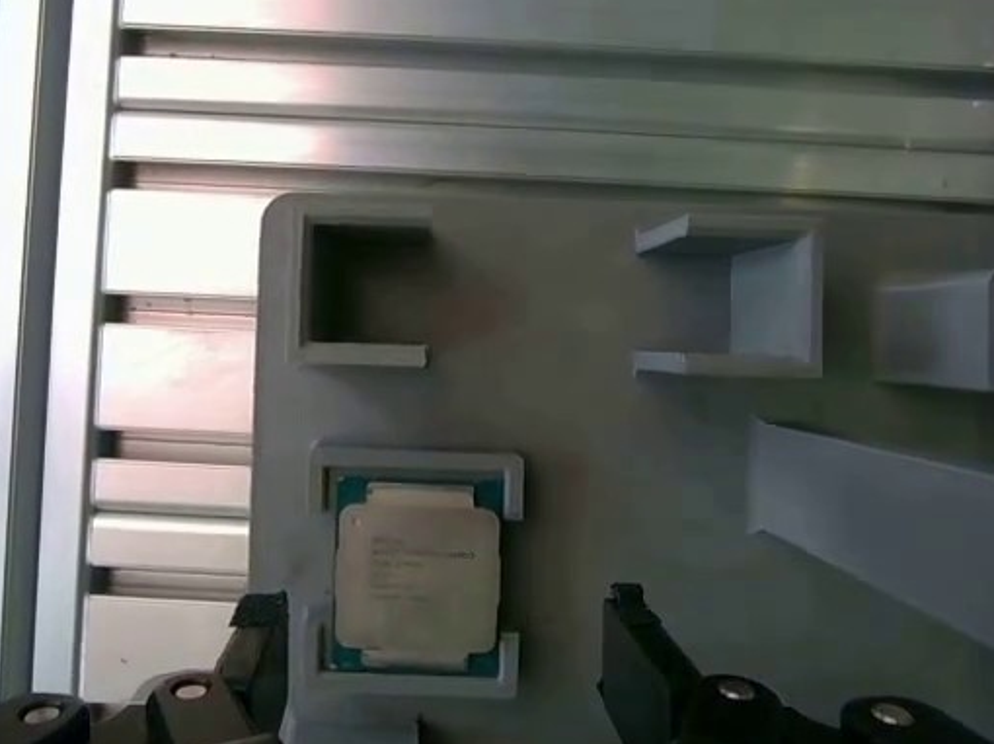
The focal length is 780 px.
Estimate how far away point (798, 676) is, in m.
0.217
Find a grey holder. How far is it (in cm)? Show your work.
Pixel: (944, 330)
Edge pixels: (950, 273), (950, 388)
Size in pixels = 388 − 273 = 115 px
Real size ≈ 2.9 cm
Distance from the camera = focal length × real size ÷ size in pixels = 780 × 2.9 ÷ 115 = 19.7 cm
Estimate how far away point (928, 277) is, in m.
0.219
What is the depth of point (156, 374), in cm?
22.8
